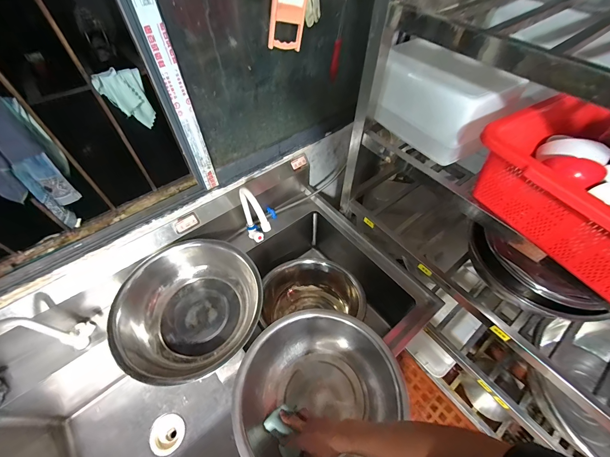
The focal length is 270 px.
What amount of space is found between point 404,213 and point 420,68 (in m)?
0.626

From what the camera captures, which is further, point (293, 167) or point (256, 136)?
point (293, 167)

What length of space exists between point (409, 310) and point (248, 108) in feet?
2.686

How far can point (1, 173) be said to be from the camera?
1.932 ft

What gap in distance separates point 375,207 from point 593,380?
1007 millimetres

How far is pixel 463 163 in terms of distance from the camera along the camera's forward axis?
118.9 cm

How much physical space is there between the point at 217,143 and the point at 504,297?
3.065 ft

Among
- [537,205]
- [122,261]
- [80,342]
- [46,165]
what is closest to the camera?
[537,205]

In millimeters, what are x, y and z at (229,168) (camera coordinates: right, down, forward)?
(-251, -199, 884)

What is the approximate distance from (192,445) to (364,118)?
1150mm

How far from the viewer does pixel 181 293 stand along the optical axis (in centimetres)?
85.6

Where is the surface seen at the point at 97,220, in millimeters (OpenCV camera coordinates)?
(-648, -24, 835)

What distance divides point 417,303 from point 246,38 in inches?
35.90

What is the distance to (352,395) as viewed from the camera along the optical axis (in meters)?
0.686

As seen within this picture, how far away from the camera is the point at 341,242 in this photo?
1.052 metres

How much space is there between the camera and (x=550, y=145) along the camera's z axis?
2.010ft

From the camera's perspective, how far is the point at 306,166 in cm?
105.9

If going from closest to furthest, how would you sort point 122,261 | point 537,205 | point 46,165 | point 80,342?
point 537,205
point 46,165
point 80,342
point 122,261

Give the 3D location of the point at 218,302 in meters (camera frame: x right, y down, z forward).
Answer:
(-0.271, 0.232, 0.838)

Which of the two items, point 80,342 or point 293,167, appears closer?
point 80,342

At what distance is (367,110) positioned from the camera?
0.714 metres

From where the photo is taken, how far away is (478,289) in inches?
44.53
